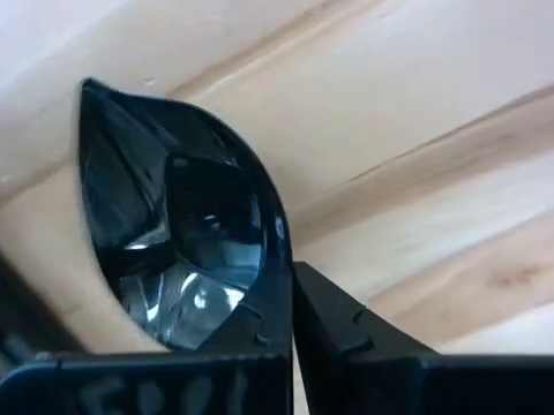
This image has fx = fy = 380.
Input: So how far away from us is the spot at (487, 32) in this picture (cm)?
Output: 11.6cm
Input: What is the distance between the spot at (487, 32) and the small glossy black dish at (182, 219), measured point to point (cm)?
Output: 11.1cm
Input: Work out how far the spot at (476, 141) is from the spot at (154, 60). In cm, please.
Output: 11.1cm
